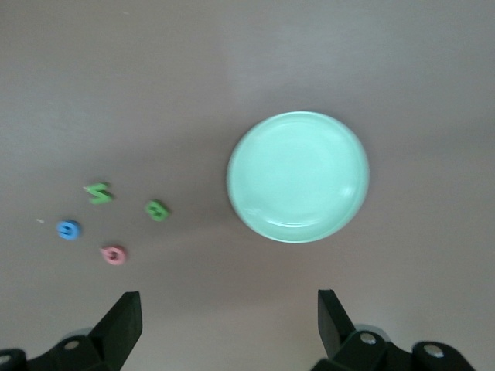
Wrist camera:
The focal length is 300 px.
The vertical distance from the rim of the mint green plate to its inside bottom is 23 mm.
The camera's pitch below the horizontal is 73°.
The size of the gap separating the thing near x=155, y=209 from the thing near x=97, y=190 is 55 mm.
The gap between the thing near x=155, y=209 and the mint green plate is 105 mm.
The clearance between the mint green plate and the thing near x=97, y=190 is 188 mm.
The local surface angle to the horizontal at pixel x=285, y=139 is 3°.
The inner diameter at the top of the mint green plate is 190 mm.
